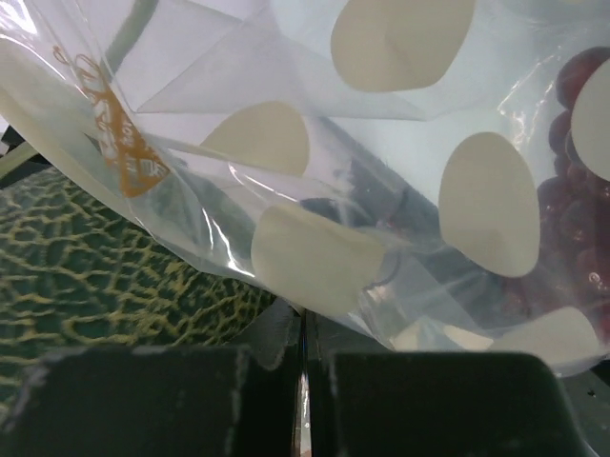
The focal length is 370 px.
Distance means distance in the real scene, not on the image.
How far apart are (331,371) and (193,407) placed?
1.3cm

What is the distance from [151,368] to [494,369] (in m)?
0.030

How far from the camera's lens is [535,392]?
0.100 ft

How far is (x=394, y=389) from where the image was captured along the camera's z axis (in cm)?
3.1

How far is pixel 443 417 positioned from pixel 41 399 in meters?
0.033

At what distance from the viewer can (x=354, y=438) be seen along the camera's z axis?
2.9 centimetres

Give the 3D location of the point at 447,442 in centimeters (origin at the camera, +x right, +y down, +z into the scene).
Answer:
(1.1, 1.7, 2.8)

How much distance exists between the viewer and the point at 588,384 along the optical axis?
0.296 meters

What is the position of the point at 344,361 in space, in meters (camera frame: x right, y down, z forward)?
(0.004, 0.013, 0.034)

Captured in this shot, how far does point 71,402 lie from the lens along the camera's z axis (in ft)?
0.101

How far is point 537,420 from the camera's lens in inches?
1.14

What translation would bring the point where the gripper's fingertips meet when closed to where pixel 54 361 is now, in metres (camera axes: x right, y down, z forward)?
(-0.022, -0.004, -0.116)

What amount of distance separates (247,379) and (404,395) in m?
0.016

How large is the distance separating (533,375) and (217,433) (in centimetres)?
2.7

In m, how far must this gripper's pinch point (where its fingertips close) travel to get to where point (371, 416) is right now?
0.120

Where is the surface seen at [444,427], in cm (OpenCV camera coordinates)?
(1.1, 1.6, 2.9)

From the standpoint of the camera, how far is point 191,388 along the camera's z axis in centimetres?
3.1

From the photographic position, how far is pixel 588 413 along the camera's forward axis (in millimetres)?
312

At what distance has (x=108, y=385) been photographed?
0.032m

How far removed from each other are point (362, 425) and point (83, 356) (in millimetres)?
26
